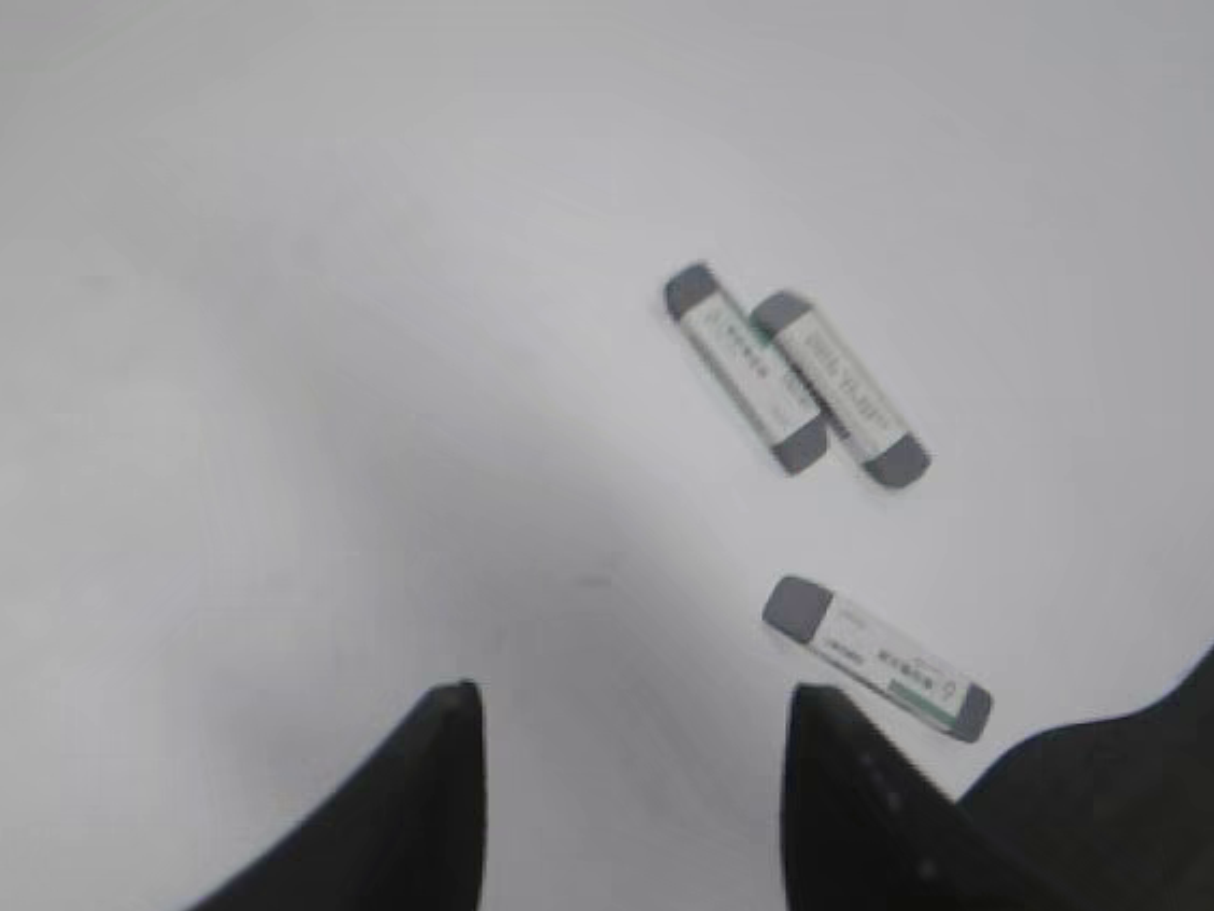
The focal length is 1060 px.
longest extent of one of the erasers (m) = 0.07
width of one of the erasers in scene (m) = 0.02
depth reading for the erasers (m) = 0.30
